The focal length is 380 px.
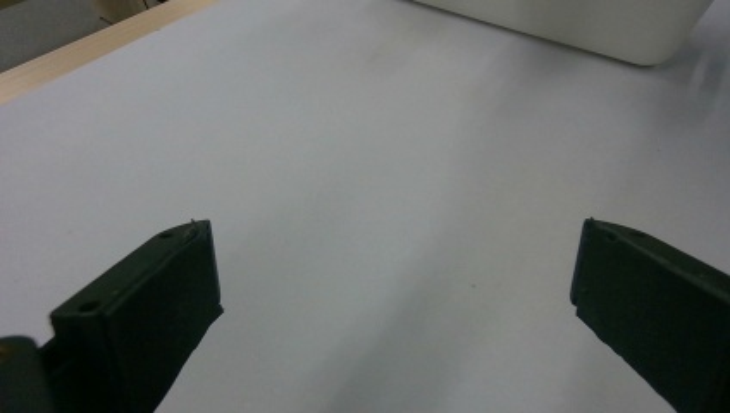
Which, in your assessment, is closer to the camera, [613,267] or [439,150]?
[613,267]

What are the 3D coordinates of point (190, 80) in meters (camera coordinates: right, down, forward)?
(-0.142, -0.103, 0.302)

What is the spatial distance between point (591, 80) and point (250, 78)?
0.874ft

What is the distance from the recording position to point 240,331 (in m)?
0.175

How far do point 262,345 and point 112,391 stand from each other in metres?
0.116

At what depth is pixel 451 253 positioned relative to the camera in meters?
0.198

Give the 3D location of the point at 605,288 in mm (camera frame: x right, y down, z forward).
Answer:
(54, 18, 84)

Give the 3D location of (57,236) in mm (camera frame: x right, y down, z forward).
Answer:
(-176, 17, 211)

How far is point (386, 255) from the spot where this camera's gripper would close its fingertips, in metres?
0.086

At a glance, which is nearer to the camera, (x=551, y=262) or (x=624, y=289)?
(x=624, y=289)

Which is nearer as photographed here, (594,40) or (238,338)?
(238,338)

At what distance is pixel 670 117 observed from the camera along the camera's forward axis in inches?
10.07

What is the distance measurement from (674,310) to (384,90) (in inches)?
9.71

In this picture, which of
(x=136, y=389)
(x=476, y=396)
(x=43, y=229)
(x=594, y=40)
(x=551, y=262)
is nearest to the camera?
(x=136, y=389)

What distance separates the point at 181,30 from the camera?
35.3 centimetres

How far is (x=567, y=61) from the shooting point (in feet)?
0.986

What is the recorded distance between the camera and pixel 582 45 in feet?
0.972

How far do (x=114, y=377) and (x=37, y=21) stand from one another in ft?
7.888

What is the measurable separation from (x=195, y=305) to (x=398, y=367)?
108mm

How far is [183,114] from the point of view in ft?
0.904

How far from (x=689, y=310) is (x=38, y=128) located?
366mm

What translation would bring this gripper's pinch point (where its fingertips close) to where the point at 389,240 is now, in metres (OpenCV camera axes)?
(0.004, 0.011, 0.090)

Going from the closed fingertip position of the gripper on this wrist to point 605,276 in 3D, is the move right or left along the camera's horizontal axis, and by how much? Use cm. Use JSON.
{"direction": "right", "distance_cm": 4.5}

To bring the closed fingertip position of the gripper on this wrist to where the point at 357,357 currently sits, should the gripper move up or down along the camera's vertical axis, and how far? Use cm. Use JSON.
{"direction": "down", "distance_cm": 6.0}

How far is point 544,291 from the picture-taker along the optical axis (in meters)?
0.183

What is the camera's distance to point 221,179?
23.4 cm

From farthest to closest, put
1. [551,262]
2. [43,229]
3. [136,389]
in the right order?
[43,229] > [551,262] > [136,389]
